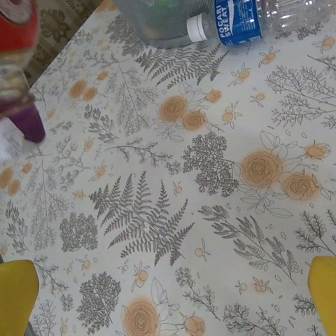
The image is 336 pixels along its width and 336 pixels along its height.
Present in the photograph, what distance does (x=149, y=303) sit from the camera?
0.274 m

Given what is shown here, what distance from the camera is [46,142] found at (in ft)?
1.526

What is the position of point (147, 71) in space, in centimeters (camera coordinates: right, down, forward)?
(-3.2, -14.7, 41.8)

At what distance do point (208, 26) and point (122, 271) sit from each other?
30.7 cm

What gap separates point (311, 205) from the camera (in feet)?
0.794

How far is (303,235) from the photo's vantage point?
23.6 cm

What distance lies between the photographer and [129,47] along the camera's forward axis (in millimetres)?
465

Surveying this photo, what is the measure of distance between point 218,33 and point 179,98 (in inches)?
3.60

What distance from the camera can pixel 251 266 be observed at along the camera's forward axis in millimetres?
245

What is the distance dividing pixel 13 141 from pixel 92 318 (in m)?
0.255

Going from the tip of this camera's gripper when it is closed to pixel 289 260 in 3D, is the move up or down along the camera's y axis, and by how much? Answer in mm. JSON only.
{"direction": "down", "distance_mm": 44}

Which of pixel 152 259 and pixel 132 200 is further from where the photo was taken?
pixel 132 200

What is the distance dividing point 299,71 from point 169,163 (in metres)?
0.180

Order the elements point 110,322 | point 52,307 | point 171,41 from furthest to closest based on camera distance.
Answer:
point 171,41 → point 52,307 → point 110,322

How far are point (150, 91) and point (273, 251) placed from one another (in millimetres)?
270

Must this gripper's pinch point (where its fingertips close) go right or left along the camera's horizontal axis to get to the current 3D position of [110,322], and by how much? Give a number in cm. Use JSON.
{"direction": "left", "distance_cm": 6.2}

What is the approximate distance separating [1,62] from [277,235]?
23.8cm

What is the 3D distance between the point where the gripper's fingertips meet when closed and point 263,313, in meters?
0.177

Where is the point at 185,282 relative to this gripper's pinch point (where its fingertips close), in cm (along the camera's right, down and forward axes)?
(1.5, 7.6, 17.3)

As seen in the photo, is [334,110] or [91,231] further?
[91,231]

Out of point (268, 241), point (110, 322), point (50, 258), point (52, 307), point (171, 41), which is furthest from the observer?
point (171, 41)

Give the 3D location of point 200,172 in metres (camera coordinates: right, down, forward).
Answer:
(0.036, 0.005, 0.307)

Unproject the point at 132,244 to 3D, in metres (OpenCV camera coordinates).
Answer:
(-0.040, 0.086, 0.310)

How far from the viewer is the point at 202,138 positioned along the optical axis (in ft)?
1.063

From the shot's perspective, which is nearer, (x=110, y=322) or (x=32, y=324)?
(x=110, y=322)

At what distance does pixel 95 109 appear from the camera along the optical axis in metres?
0.439

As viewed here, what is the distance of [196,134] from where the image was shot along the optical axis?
1.082 ft
